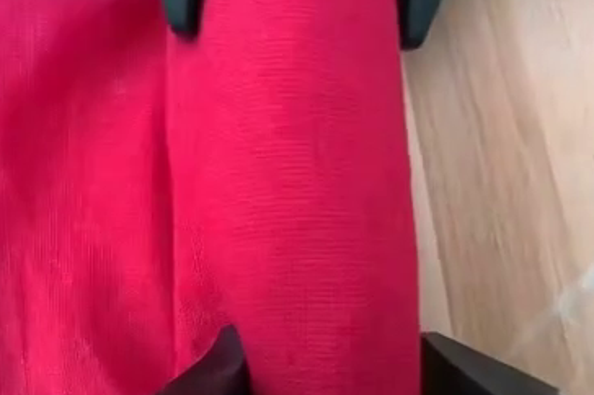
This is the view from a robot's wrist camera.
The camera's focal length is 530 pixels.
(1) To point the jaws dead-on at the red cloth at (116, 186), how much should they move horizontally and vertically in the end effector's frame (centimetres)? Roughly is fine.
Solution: 5 cm left; 3 cm up
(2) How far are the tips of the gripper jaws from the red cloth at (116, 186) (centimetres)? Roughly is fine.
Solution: ~6 cm
